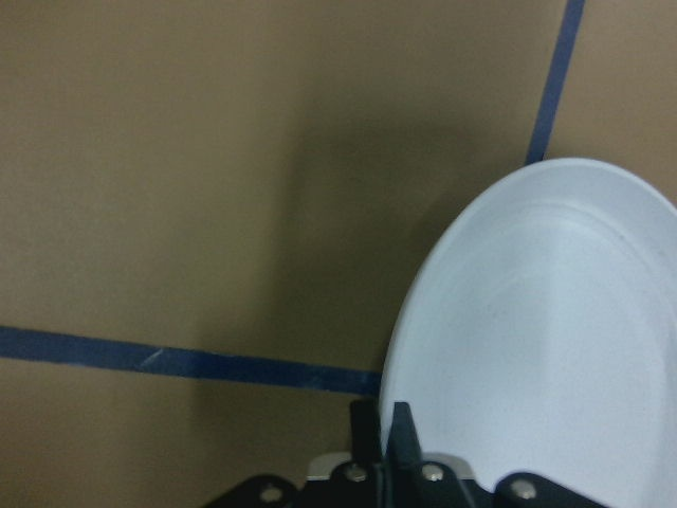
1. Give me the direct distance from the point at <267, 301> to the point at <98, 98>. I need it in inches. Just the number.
3.4
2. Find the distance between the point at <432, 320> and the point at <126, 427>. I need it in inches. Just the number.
4.8
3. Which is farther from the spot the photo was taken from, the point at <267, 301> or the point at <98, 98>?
point at <267, 301>
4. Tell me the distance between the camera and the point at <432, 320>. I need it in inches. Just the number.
7.9
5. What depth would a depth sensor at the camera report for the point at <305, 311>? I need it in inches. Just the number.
7.5
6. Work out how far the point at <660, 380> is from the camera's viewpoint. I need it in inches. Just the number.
9.5
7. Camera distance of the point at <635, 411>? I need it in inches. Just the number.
9.5
